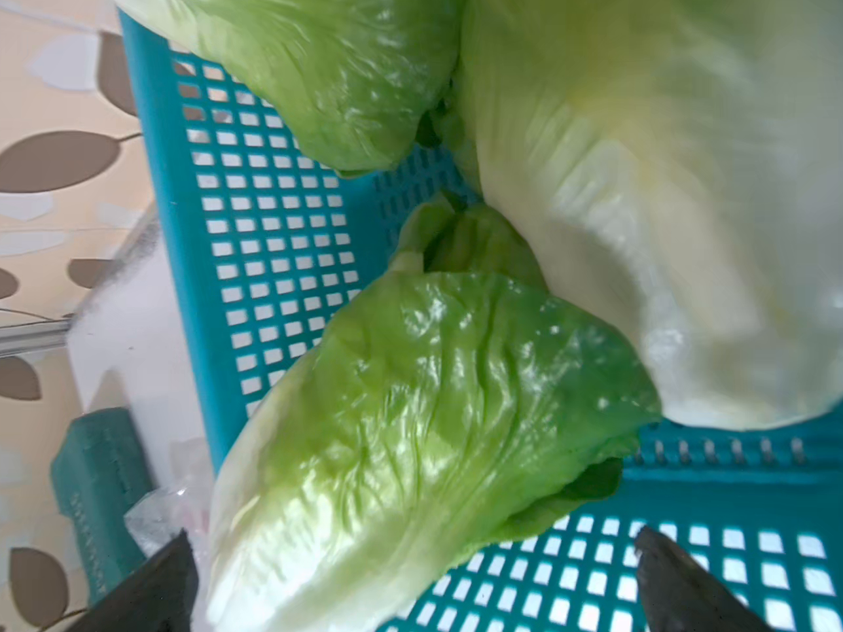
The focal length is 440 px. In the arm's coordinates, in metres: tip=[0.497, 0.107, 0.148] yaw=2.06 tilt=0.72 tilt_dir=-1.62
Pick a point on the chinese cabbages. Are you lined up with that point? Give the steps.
Chinese cabbages: at (417, 434)
Where the gripper would land if lowered vertically: (462, 519)
Offset right in the image ~ -0.008 m
Offset up in the image ~ 0.021 m
Image right, in the arm's axes = (cos(yaw), sin(yaw)) = (cos(2.06), sin(2.06)) = (-0.470, 0.883)
Image up, in the arm's axes = (-sin(yaw), cos(yaw)) = (-0.883, -0.470)
Move = offset right * image right + offset up * image up = -0.008 * (-0.470, 0.883) + 0.021 * (-0.883, -0.470) = (-0.015, -0.017) m
Goal = tip + move = (0.497, 0.107) + (-0.015, -0.017) = (0.482, 0.090) m
Length of the move = sqrt((-0.015)**2 + (-0.017)**2) = 0.023 m
Lined up (within 0.02 m)? 0.023 >= 0.02, so no
